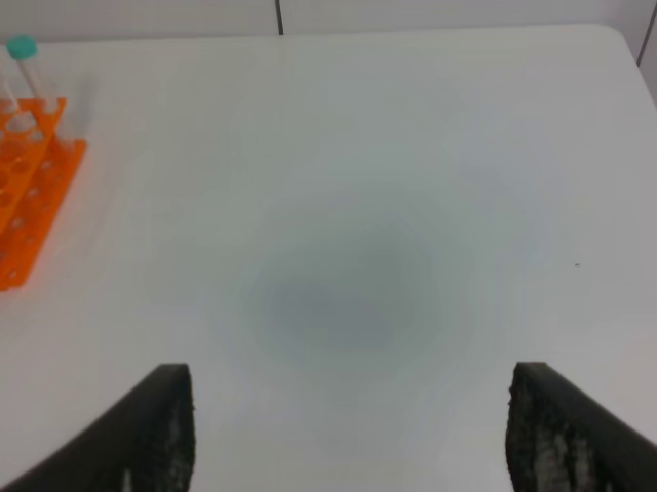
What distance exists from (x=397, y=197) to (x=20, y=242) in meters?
0.298

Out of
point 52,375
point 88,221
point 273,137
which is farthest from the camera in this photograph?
point 273,137

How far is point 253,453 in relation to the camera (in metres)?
0.384

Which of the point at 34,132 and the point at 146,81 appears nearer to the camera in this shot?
the point at 34,132

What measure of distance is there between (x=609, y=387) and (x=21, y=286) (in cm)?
42.0

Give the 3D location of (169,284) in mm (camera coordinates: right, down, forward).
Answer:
(-121, 28, 470)

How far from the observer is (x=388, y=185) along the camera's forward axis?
533 mm

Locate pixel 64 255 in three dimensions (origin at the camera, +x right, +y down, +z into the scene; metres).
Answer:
(-0.208, 0.007, 0.491)

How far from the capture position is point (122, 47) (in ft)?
2.222

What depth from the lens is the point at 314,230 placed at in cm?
50.1

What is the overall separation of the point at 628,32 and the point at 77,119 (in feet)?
1.883

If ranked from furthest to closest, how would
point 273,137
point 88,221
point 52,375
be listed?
1. point 273,137
2. point 88,221
3. point 52,375

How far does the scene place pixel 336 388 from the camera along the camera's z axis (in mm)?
411

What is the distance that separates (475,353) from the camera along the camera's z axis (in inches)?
16.74

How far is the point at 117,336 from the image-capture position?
441 millimetres

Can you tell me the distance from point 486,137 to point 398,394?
0.888 feet

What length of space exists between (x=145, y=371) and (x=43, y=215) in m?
0.172

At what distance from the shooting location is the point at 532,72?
630 mm

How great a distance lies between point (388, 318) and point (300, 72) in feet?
1.021

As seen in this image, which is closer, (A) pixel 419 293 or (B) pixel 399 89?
(A) pixel 419 293

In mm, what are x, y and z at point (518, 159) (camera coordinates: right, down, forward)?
(164, -77, 548)

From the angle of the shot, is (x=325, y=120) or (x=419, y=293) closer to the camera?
(x=419, y=293)

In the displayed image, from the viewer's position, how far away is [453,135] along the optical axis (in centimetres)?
57.2
